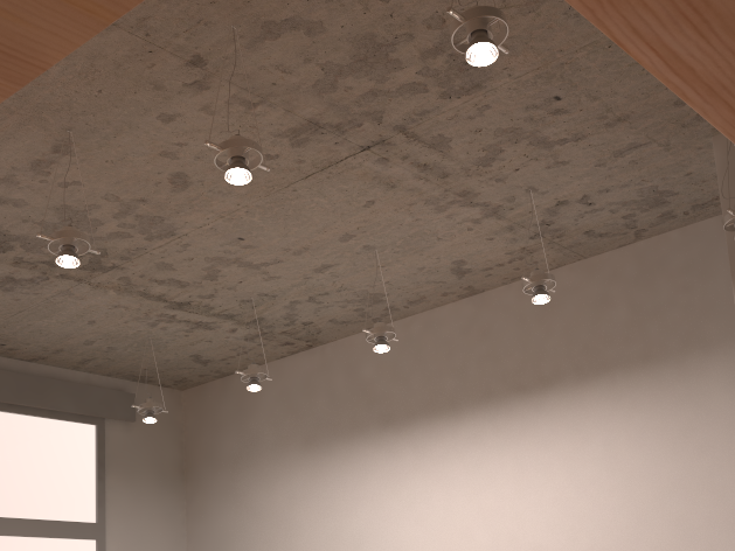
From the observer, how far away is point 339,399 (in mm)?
5800

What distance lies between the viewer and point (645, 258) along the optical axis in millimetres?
4711

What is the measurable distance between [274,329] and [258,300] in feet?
1.57

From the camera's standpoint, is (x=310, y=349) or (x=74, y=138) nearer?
(x=74, y=138)

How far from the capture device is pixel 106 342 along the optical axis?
18.8 ft

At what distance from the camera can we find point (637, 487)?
4444mm

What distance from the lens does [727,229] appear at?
3.57m

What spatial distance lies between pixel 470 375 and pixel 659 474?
118cm

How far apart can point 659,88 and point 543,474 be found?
6.60ft

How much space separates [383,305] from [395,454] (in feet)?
2.61

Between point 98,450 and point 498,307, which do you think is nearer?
point 498,307

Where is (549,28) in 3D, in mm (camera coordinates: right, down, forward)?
(542, -721, 3171)

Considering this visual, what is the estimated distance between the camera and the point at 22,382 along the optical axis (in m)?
5.86

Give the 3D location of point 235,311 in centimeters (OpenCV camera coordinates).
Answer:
(-68, 19, 536)

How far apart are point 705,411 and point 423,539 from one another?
1631mm

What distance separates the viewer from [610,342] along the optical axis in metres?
4.72

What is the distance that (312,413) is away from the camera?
19.4ft

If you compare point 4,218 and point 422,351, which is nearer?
point 4,218

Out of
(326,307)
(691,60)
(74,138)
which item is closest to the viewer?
(691,60)

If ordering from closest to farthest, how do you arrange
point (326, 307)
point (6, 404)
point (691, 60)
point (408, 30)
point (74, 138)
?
point (691, 60), point (408, 30), point (74, 138), point (326, 307), point (6, 404)

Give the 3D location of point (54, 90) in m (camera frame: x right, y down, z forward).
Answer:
(-0.96, -0.56, 3.37)

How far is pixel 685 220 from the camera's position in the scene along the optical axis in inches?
179

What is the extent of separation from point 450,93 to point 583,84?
0.44 meters
